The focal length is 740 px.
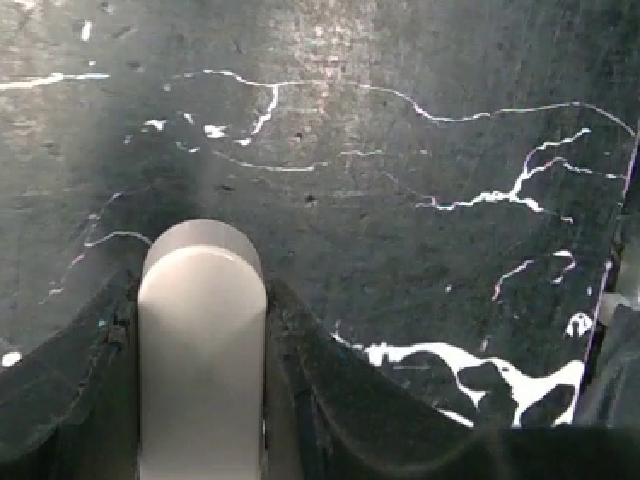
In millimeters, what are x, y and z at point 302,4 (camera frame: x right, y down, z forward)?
(-4, -53, 165)

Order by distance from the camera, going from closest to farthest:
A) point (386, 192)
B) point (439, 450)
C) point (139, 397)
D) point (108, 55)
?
point (439, 450)
point (139, 397)
point (108, 55)
point (386, 192)

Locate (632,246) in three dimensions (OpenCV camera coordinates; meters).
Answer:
(0.078, 0.001, 0.200)

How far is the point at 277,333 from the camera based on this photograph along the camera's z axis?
0.360ft

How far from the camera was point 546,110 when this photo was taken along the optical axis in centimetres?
18.4

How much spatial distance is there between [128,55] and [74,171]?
29 mm

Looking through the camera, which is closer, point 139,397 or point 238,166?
point 139,397

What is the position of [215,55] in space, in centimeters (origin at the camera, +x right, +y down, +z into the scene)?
(-2.4, -4.2, 16.3)

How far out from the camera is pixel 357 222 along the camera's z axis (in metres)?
0.181

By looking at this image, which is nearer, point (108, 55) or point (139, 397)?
point (139, 397)

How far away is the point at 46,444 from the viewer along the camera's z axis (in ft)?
0.206

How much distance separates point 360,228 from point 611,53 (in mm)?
72

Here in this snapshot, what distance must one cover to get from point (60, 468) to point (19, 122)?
11.7cm

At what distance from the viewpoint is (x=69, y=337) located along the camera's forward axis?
0.103 m

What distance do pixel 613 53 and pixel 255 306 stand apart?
0.378ft

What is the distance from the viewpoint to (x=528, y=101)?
0.599 feet

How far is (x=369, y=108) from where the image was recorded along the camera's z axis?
0.571 ft

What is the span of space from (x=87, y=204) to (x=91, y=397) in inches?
3.59

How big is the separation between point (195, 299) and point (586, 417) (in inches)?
5.22

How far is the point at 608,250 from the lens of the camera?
19.8 centimetres

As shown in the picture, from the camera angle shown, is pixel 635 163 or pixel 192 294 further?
pixel 635 163

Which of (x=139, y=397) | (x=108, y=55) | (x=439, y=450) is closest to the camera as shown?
(x=439, y=450)

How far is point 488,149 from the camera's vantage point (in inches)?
7.22
